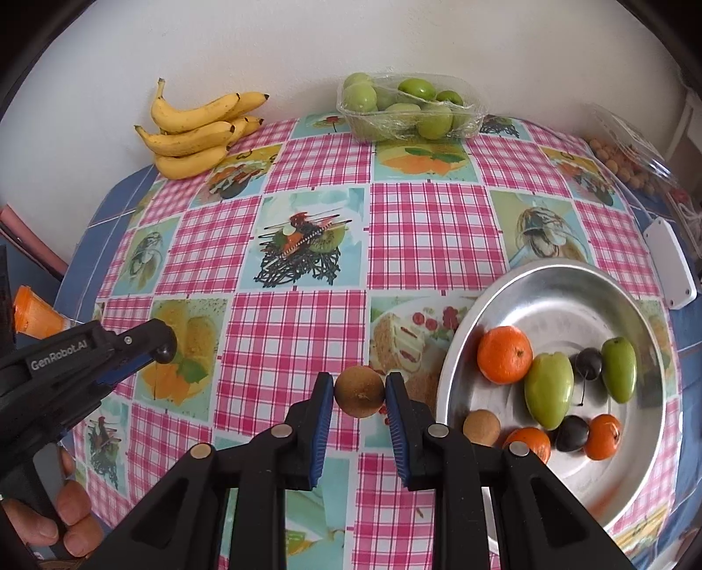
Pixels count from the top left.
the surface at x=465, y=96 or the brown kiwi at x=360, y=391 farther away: surface at x=465, y=96
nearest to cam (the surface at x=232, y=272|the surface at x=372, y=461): surface at x=372, y=461
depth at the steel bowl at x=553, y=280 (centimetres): 17.5
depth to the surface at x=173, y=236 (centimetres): 28.2
